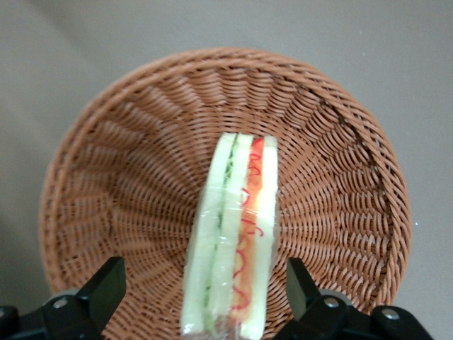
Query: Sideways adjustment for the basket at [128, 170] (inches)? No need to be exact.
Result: Estimate: 3 inches left.
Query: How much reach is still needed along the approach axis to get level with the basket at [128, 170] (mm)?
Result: Approx. 94 millimeters.
